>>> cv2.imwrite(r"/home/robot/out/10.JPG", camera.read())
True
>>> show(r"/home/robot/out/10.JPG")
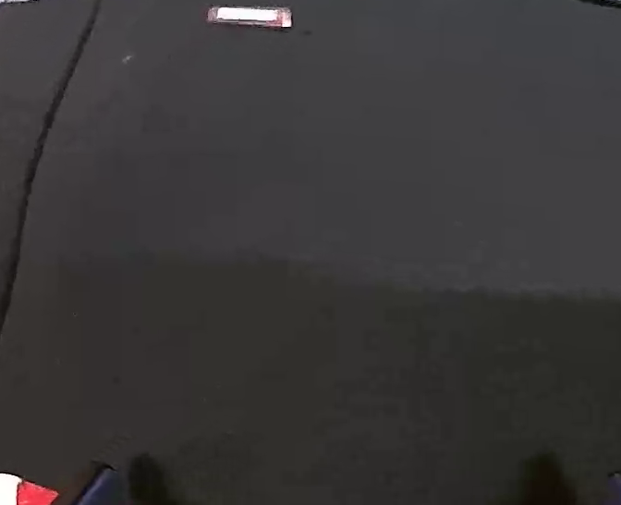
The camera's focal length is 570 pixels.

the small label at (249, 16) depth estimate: 6.1 inches
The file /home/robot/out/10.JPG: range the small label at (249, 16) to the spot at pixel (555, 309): 4.5 inches
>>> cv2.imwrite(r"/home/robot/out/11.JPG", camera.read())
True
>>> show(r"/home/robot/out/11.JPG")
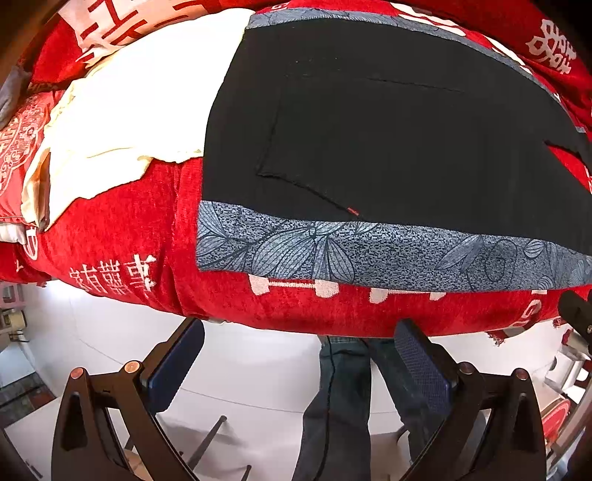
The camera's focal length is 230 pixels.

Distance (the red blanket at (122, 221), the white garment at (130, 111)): 6.0 inches
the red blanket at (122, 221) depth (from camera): 8.8 inches
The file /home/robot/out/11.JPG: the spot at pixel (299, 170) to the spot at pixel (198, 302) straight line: 7.3 inches
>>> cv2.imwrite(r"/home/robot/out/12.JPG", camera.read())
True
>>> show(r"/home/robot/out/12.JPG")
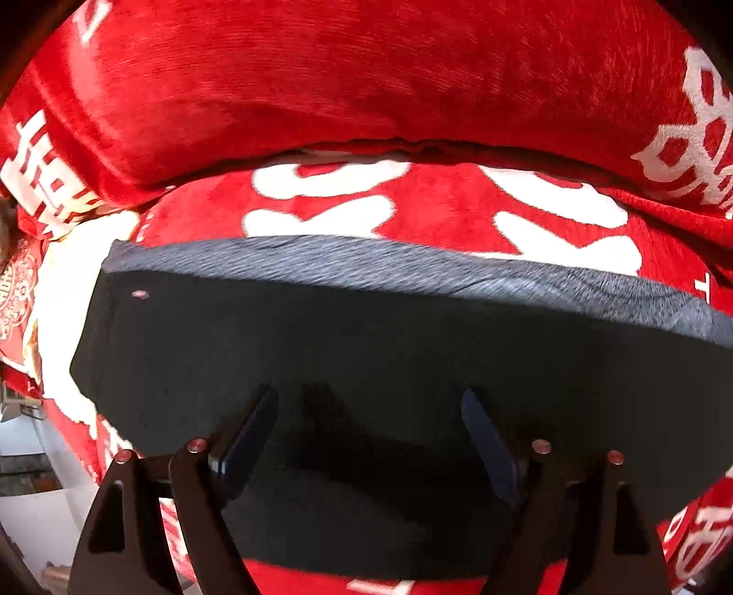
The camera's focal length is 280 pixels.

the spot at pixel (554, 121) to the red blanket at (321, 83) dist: 5.1 inches
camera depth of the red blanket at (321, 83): 4.5 inches
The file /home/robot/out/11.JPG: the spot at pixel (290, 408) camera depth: 28.1 inches
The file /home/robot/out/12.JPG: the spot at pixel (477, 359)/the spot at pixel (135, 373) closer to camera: The spot at pixel (477, 359)
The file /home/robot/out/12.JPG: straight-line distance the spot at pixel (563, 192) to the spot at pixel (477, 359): 5.5 inches
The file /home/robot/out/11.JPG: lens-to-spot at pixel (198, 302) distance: 9.7 inches
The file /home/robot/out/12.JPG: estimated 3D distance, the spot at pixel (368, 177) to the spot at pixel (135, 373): 8.9 inches
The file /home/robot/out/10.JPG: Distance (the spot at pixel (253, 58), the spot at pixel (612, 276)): 4.3 inches
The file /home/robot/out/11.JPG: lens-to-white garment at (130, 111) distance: 8.0 inches
